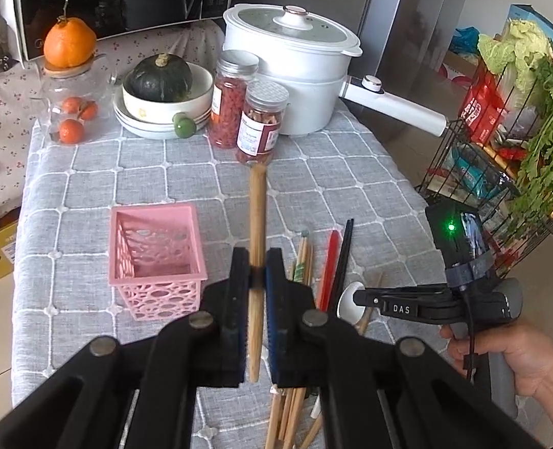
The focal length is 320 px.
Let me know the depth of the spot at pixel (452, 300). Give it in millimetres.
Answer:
217 millimetres
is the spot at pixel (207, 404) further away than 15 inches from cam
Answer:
No
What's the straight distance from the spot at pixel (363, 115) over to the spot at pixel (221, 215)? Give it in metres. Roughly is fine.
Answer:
0.51 metres
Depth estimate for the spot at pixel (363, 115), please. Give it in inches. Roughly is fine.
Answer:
29 inches
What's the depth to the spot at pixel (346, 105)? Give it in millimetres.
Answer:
704 millimetres
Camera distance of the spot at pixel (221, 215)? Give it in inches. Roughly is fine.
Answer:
15 inches
